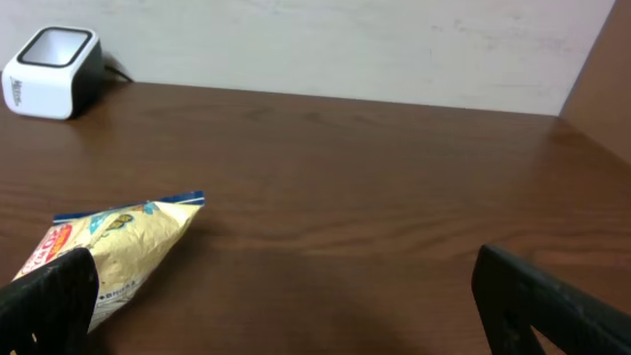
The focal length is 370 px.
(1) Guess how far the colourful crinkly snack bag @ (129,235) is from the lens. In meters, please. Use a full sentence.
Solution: The camera sees the colourful crinkly snack bag at a depth of 0.221 m.
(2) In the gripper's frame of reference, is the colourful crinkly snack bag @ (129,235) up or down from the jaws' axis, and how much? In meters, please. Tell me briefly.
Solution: Move the gripper 0.069 m down.
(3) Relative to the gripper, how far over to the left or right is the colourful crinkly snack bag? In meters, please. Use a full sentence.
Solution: For the fingers to line up with the colourful crinkly snack bag, the hand should shift 0.091 m left.
